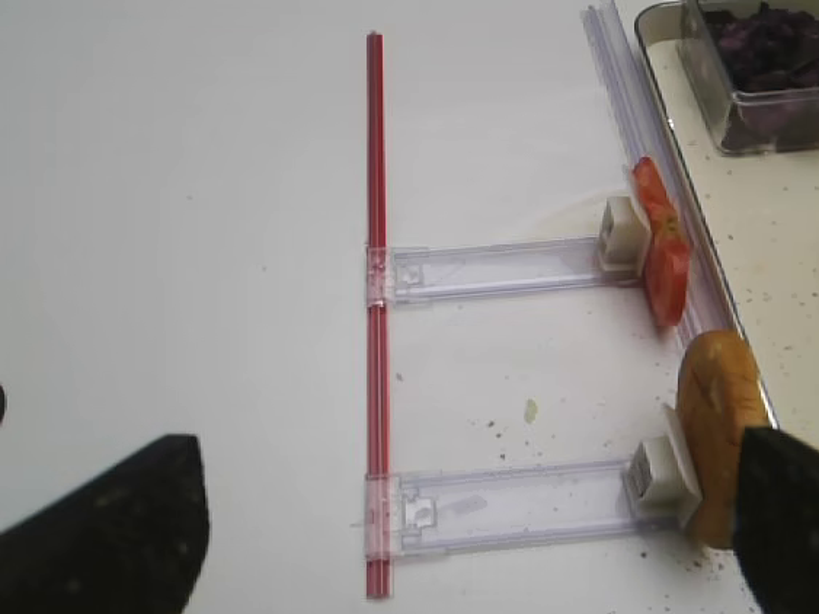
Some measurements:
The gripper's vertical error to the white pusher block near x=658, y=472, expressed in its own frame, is 9.7 cm down.
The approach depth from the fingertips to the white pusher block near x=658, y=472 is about 14.7 cm.
